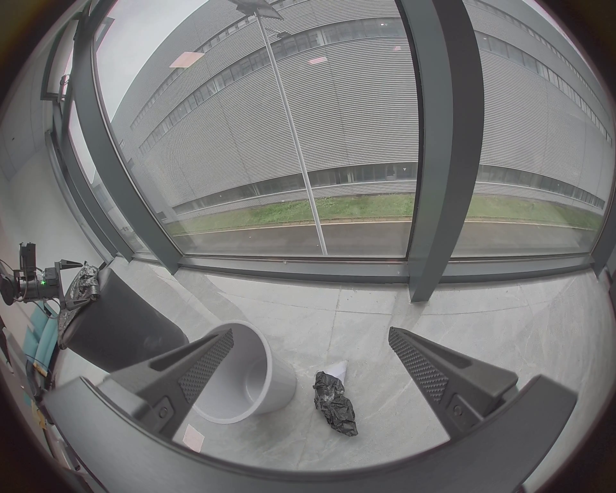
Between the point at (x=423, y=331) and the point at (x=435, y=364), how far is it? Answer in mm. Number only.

532

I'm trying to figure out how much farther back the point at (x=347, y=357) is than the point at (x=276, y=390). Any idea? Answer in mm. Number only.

173

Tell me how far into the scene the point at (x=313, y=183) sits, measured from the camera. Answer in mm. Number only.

497

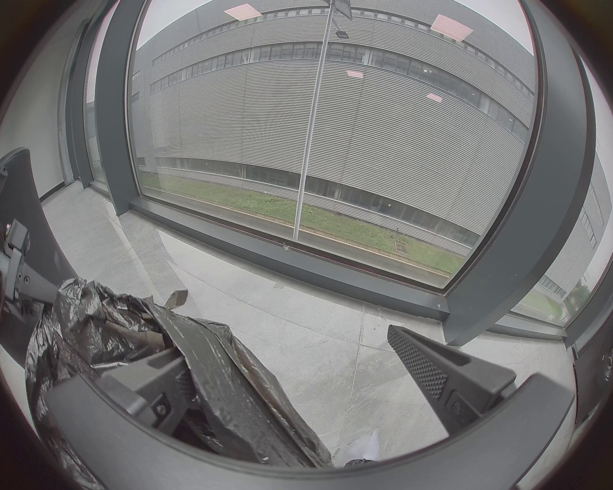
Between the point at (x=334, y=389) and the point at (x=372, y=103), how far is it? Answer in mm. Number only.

559

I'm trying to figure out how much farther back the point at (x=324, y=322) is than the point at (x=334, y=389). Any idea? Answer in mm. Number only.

113

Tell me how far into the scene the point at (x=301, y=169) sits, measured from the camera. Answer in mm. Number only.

369

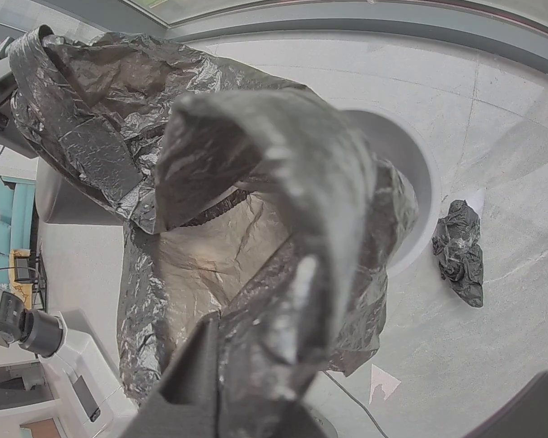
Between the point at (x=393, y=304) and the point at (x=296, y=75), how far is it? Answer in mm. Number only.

593

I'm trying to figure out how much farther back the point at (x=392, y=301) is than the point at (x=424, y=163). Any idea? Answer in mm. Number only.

227

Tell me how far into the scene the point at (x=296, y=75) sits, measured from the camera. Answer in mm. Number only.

567

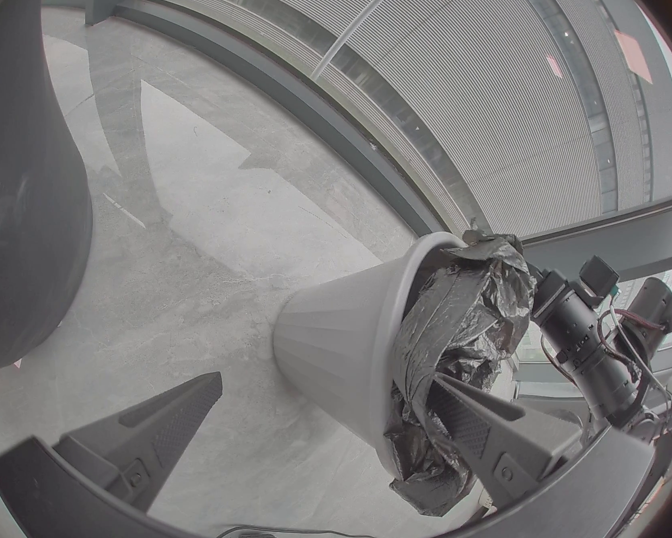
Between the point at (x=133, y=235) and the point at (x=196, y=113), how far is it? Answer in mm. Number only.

249

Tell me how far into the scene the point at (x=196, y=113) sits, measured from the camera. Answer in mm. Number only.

272

